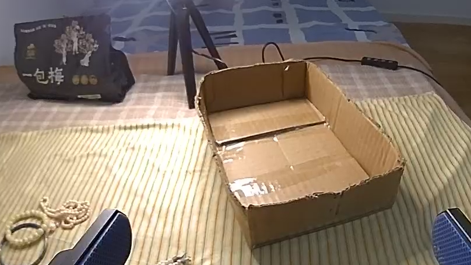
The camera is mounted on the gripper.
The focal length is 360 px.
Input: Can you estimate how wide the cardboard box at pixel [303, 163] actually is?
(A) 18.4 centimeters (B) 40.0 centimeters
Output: (A) 18.4 centimeters
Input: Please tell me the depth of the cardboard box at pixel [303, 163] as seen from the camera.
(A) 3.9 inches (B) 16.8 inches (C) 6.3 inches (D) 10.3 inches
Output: (B) 16.8 inches
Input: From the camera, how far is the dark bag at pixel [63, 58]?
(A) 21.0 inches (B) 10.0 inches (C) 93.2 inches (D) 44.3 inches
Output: (A) 21.0 inches
